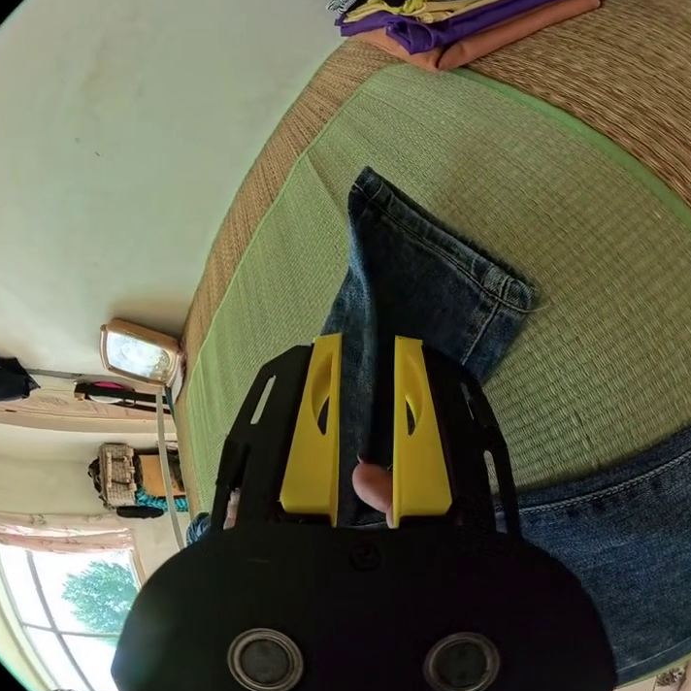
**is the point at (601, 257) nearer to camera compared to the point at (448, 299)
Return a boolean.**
True

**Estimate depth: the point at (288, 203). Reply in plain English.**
The distance between the lens and the point at (288, 203) is 0.424 m.

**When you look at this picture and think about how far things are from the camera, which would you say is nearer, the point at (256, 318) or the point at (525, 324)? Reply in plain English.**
Depth-wise, of the point at (256, 318) and the point at (525, 324), the nearer is the point at (525, 324).

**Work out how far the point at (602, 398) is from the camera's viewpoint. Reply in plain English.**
From the lens, the point at (602, 398) is about 0.108 m away.

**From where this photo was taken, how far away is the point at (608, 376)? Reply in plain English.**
The point at (608, 376) appears at a camera distance of 0.106 m.

